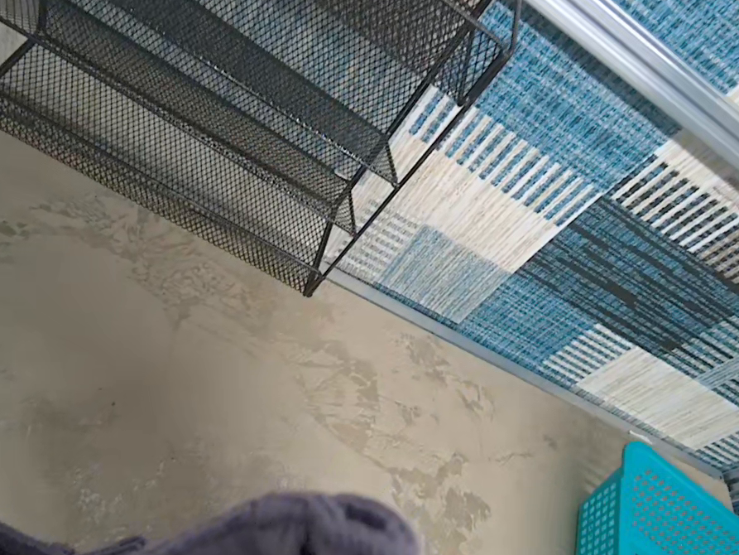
What is the depth value of pixel (662, 53)?
Answer: approx. 18.0 inches
depth from camera for pixel (524, 190)
Answer: approx. 23.1 inches
Is pixel (615, 44) less than 30 inches from the camera? Answer yes or no.
Answer: yes
hey which is further back, pixel (180, 505) or pixel (555, 495)
Answer: pixel (555, 495)
Let me know the depth of pixel (210, 315).
Answer: approx. 21.9 inches
